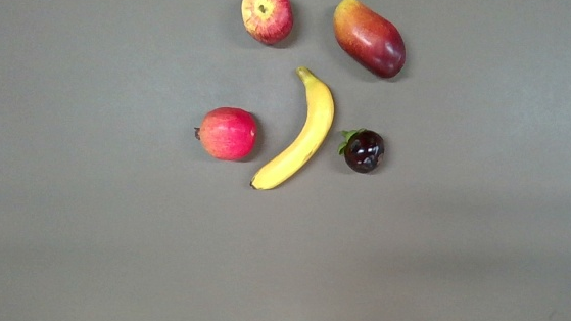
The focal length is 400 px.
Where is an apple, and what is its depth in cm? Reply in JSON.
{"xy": [267, 14], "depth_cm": 51.7}
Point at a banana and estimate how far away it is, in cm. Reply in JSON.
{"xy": [302, 136], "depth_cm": 57.0}
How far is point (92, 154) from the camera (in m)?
0.624
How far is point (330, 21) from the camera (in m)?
0.572
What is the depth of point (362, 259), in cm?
63.6
